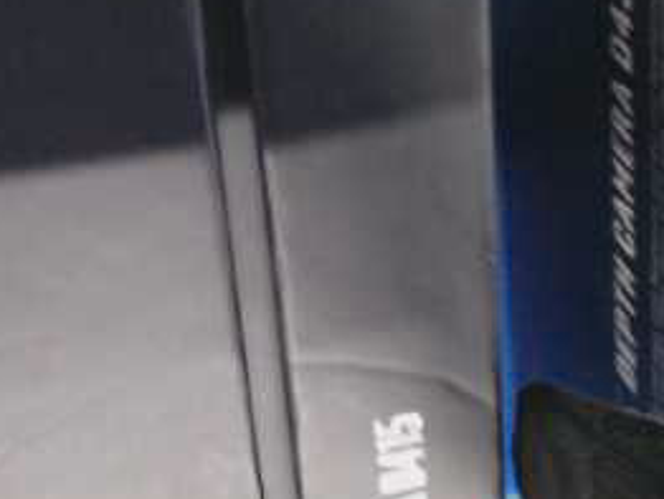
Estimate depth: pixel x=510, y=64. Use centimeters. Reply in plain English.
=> Relative to the camera, pixel x=510, y=64 sits at a depth of 22.8 cm.
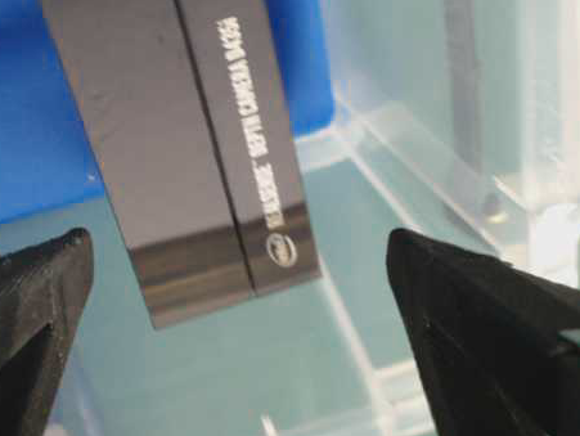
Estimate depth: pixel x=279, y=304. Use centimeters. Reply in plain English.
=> Relative to the camera, pixel x=279, y=304 sits at a depth of 25.5 cm.
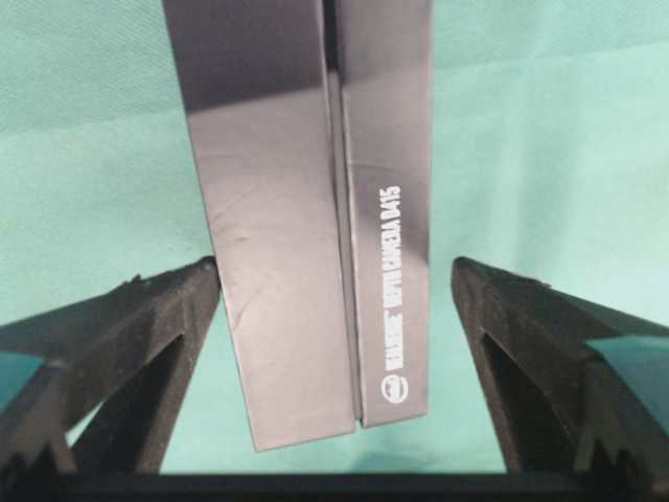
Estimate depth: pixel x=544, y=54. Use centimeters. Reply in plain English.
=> Relative to the camera, pixel x=544, y=54 sits at a depth of 23.6 cm.
